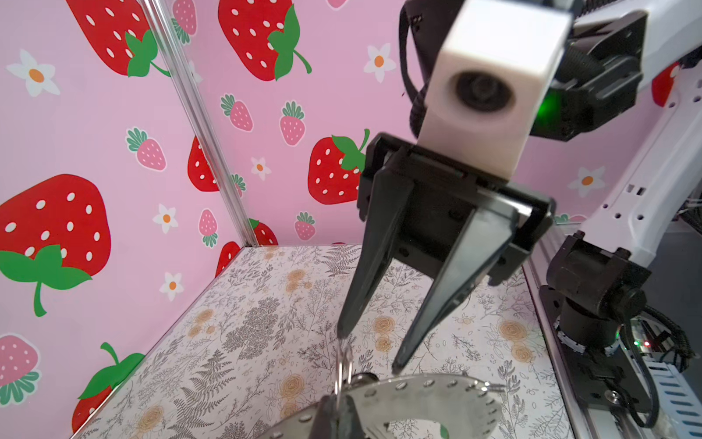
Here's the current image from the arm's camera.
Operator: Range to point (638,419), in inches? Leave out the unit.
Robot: 12.8
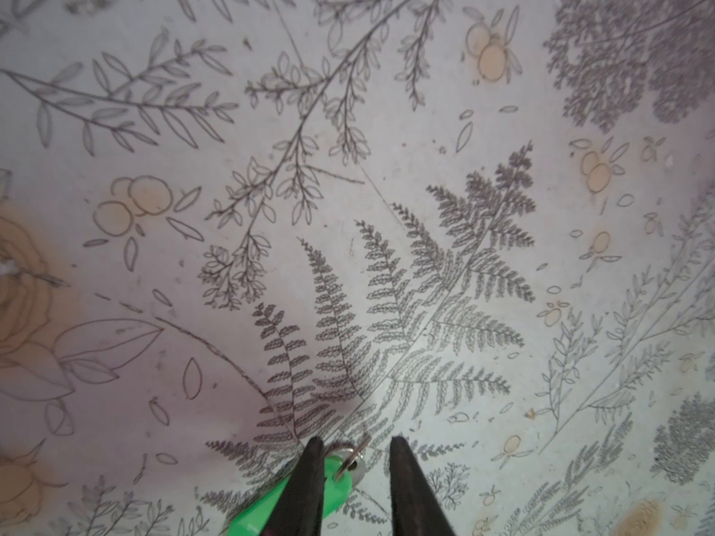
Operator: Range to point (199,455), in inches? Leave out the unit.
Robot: 3.7
